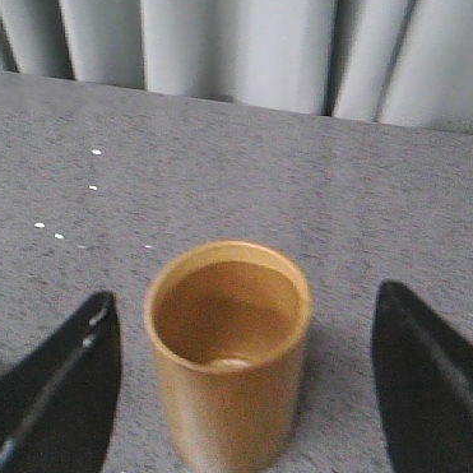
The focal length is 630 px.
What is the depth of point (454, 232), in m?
0.52
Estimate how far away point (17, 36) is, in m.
0.66
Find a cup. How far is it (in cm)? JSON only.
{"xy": [227, 307], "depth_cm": 36.0}
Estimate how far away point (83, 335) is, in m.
0.09
